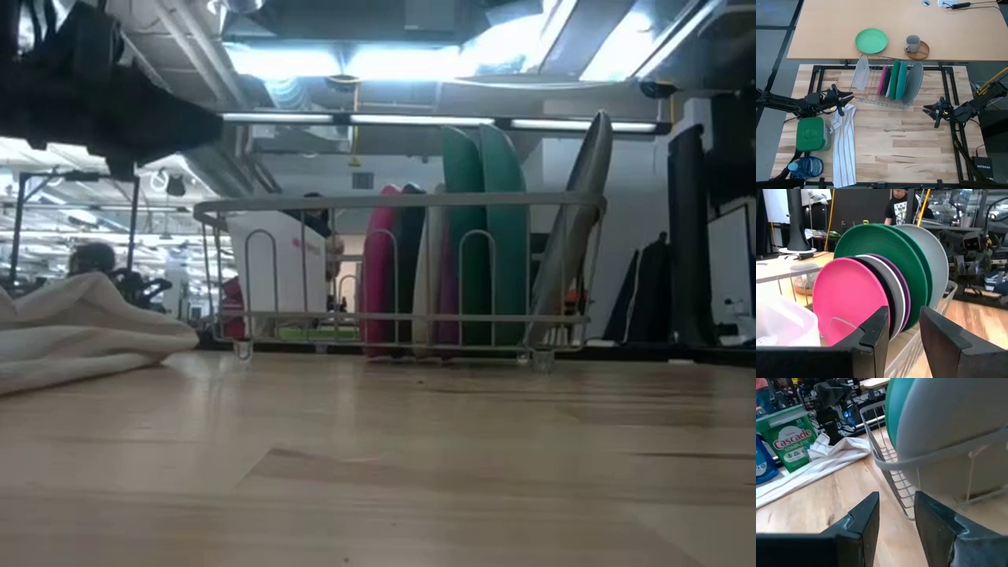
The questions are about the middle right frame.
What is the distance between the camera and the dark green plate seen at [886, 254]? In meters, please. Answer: That's 0.334 m.
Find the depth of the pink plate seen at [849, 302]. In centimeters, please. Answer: It's about 30.9 cm away.
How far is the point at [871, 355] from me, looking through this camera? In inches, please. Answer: Looks like 2.2 in.
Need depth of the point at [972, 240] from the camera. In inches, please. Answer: Around 19.5 in.
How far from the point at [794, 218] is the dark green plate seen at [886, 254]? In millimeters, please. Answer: About 1954 mm apart.
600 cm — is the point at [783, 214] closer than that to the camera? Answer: Yes.
